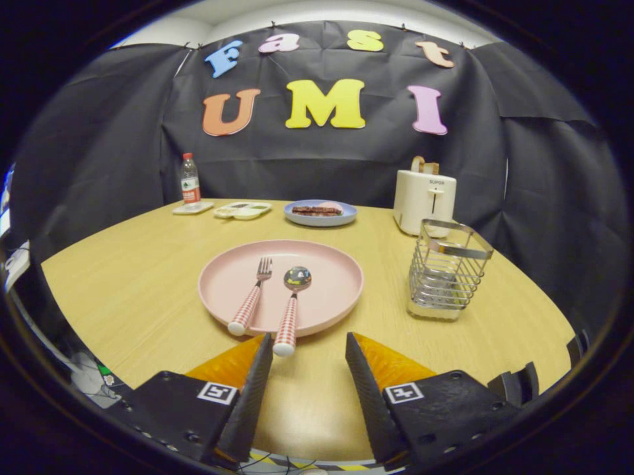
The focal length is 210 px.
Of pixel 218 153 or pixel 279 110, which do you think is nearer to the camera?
pixel 279 110

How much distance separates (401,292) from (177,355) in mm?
283

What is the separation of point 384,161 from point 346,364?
0.84 m

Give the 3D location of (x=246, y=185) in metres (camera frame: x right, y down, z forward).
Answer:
(-0.322, -0.272, 0.906)

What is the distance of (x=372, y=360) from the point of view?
9.9 cm

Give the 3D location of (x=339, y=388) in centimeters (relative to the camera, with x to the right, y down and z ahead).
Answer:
(1.8, 13.7, 12.6)

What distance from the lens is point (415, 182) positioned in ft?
1.42

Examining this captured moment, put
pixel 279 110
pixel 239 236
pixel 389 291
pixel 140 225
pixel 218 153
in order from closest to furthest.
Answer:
pixel 389 291, pixel 239 236, pixel 140 225, pixel 279 110, pixel 218 153

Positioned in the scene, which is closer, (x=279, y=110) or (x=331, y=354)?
(x=331, y=354)

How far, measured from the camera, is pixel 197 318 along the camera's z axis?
0.19 m

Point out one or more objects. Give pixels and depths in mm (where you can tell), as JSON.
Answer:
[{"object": "fork", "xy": [251, 298], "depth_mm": 197}, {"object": "wire cutlery holder", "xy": [448, 269]}, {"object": "water bottle", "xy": [190, 179]}, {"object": "white toaster", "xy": [424, 200], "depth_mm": 434}, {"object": "spoon", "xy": [291, 310]}, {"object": "pink plate", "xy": [337, 290], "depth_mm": 253}]

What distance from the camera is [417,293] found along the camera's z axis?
0.21 meters

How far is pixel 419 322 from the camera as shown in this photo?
0.677 ft

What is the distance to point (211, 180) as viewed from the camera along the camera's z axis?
0.90 metres

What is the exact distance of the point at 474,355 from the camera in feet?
0.45

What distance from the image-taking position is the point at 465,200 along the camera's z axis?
2.571 ft

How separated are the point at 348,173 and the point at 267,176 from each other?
34.7 cm

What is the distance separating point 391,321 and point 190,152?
112.7 cm
